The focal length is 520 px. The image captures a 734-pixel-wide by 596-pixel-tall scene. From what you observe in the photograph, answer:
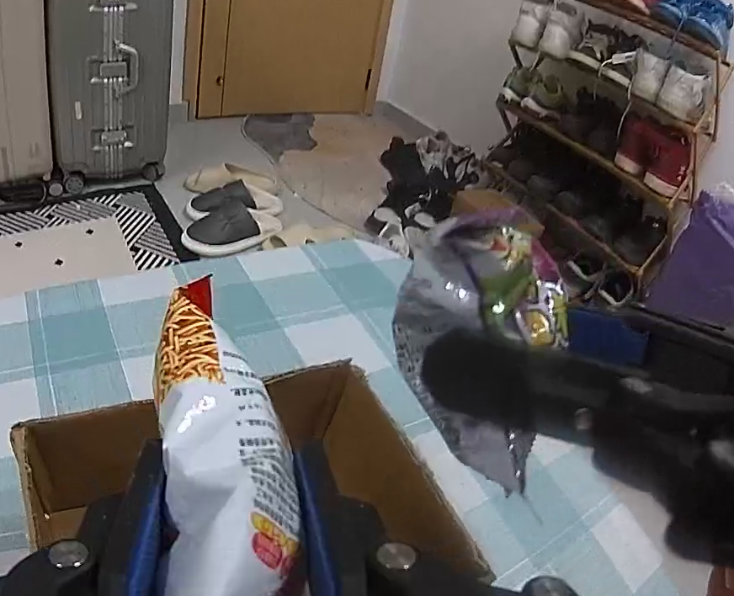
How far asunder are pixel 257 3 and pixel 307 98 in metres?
0.527

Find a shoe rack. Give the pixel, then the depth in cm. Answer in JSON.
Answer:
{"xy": [611, 114], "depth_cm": 138.3}

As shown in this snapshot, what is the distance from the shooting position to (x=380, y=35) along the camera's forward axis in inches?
88.46

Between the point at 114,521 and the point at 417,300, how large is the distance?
0.089 meters

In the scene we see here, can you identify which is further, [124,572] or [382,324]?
[382,324]

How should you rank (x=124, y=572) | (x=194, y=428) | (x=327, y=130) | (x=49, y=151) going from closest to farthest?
(x=124, y=572) → (x=194, y=428) → (x=49, y=151) → (x=327, y=130)

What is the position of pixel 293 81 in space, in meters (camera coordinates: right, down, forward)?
(-0.285, -0.961, 2.151)

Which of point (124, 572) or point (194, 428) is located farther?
point (194, 428)

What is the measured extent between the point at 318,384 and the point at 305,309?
7.87 inches

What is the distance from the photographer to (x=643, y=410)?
0.093 m

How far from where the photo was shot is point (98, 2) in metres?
1.072

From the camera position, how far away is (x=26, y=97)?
3.689 ft

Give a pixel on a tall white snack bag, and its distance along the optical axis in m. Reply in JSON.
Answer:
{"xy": [228, 467], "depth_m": 0.092}

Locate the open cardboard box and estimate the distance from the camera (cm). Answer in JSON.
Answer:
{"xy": [384, 459], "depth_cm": 29.1}

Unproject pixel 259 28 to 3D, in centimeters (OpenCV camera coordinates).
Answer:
(-38.1, -111.5, 190.4)

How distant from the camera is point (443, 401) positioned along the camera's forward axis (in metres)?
0.122

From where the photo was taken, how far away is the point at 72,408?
0.355 metres

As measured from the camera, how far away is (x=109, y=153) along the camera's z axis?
1.355m

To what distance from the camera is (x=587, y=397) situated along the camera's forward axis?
0.326 feet

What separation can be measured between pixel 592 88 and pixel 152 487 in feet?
5.628
